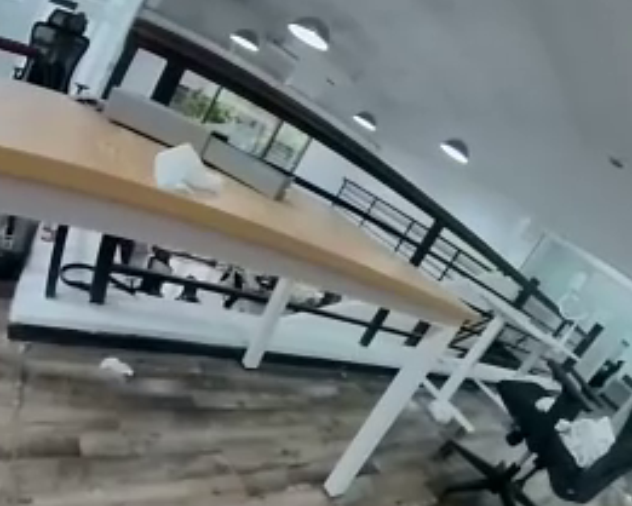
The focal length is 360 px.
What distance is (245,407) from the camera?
4.244ft

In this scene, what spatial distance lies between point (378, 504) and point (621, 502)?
269.6 centimetres

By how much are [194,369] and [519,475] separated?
1481 millimetres

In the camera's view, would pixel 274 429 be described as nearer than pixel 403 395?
No

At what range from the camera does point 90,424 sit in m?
0.932

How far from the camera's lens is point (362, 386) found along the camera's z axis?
1.851 metres

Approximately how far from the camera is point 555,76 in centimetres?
417.0

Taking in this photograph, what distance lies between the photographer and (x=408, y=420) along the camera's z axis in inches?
68.06

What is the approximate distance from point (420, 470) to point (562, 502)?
120.8 centimetres

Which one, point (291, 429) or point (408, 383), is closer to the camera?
point (408, 383)

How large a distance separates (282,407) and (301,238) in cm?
104.1

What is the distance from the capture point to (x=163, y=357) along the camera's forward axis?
1.372 m

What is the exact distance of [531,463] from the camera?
46.38 inches

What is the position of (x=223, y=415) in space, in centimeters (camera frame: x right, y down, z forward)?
(-34.0, 53.3, 120.7)

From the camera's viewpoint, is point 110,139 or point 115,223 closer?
point 115,223

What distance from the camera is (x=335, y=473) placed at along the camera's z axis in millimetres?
1012

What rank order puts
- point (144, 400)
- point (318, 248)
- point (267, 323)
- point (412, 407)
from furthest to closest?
1. point (412, 407)
2. point (267, 323)
3. point (144, 400)
4. point (318, 248)

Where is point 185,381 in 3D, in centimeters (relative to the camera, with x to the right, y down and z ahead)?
(-48.9, 43.1, 129.3)

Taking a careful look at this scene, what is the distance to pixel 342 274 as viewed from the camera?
0.619 metres

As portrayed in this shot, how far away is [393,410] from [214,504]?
56.5cm

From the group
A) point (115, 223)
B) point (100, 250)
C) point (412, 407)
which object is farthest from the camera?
point (412, 407)

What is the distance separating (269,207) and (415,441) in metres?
1.389

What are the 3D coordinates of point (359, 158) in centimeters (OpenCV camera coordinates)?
(16.6, -38.6, 156.4)
